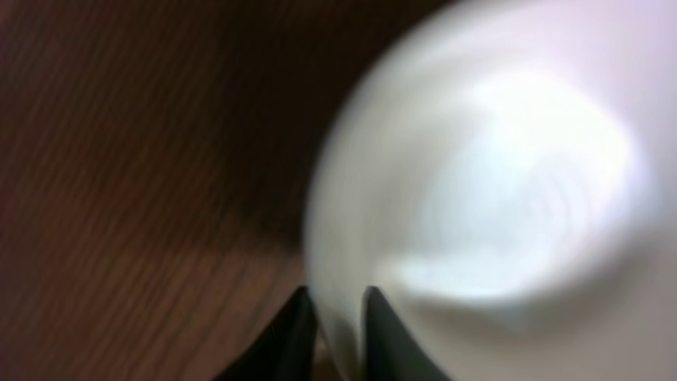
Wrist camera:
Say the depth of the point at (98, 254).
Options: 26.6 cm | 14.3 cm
14.3 cm
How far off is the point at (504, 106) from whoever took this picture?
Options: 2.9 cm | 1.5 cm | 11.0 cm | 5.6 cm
11.0 cm
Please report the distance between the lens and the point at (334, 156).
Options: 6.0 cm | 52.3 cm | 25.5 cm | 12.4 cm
12.4 cm
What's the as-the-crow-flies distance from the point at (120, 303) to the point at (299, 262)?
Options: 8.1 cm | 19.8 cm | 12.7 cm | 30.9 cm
8.1 cm
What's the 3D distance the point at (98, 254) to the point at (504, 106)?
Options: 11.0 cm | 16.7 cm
16.7 cm
